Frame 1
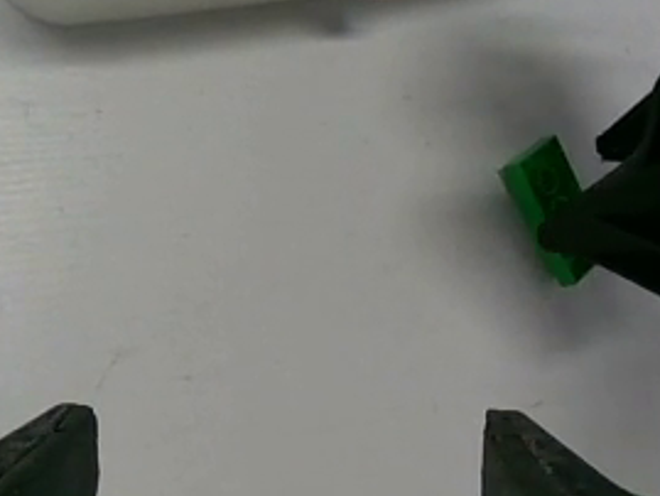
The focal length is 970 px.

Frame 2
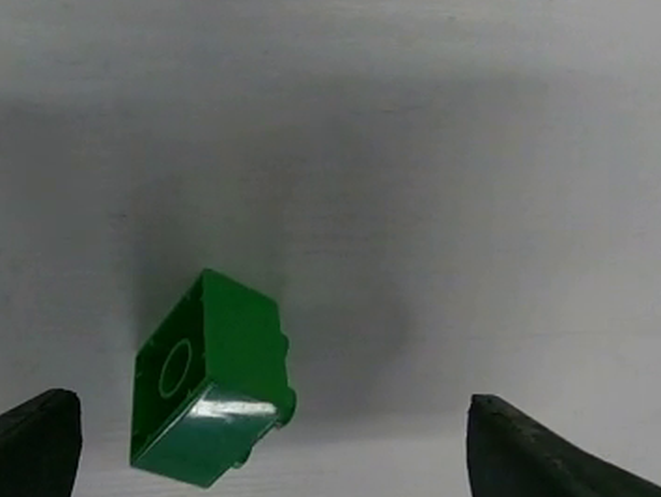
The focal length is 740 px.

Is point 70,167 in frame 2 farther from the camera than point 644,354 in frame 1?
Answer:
no
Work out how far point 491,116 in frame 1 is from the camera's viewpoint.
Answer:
44.7 centimetres
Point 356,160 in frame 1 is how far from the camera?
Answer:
39.7 centimetres
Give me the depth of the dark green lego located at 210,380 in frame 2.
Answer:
13.2 centimetres
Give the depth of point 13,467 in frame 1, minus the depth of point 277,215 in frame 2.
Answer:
-3.7 centimetres
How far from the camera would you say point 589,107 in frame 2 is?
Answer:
14.3 centimetres
